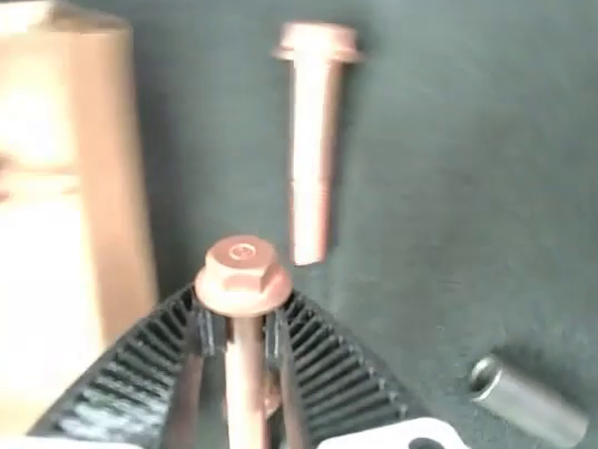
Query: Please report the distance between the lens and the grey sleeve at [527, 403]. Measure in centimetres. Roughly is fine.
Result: 17 centimetres
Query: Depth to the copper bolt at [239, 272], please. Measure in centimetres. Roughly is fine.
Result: 11 centimetres
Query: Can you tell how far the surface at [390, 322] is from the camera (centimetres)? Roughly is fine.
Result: 17 centimetres
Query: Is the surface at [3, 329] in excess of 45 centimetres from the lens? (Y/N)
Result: N
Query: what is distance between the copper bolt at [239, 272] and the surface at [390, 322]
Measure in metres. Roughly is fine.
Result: 0.08 metres
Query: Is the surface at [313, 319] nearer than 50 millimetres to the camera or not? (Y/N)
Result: N
